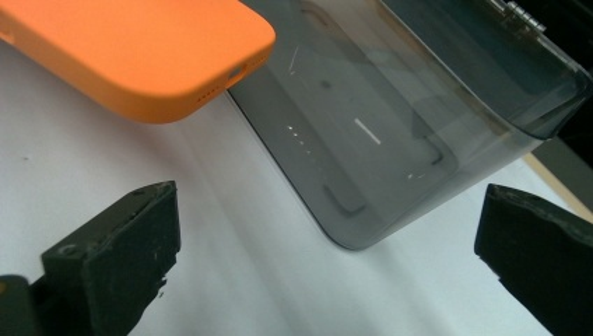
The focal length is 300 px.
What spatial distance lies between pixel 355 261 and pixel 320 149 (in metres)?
0.063

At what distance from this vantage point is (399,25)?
99 mm

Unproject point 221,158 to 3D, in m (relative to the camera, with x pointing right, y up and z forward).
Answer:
(-0.039, 0.005, 0.159)

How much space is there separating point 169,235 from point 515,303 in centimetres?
21.7

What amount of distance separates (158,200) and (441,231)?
0.183 m

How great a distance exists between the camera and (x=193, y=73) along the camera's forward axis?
0.089 m

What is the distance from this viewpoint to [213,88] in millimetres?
93

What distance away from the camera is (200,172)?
0.491 ft

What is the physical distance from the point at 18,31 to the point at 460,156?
131 millimetres

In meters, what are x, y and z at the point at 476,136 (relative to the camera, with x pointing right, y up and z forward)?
(0.056, 0.010, 0.093)

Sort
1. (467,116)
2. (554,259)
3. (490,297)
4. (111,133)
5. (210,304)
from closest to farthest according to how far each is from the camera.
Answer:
(554,259), (467,116), (210,304), (111,133), (490,297)

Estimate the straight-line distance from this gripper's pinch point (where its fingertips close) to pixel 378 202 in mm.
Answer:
31

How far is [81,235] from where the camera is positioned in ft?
0.195

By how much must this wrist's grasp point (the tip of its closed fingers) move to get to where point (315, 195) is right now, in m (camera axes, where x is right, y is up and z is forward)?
(0.001, -0.005, 0.041)

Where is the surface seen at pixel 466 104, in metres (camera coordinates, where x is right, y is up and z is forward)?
(0.052, 0.020, 0.091)

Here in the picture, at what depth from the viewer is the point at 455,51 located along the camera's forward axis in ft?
0.916

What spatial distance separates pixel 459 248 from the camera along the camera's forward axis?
0.198 metres

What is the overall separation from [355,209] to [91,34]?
4.50 inches

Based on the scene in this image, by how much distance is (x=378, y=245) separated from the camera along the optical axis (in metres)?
0.171

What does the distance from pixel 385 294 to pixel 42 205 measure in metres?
0.156

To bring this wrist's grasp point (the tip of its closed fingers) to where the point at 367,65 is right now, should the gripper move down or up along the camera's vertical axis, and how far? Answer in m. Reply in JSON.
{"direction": "up", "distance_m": 0.046}

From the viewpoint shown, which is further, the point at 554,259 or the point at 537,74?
the point at 537,74

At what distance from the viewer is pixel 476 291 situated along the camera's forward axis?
7.18 inches

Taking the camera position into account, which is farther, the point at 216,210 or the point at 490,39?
the point at 490,39

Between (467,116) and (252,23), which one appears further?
(252,23)

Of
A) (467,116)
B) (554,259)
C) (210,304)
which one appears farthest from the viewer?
(210,304)

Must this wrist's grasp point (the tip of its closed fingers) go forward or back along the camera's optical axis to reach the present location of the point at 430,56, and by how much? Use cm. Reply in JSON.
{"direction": "back", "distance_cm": 1.7}
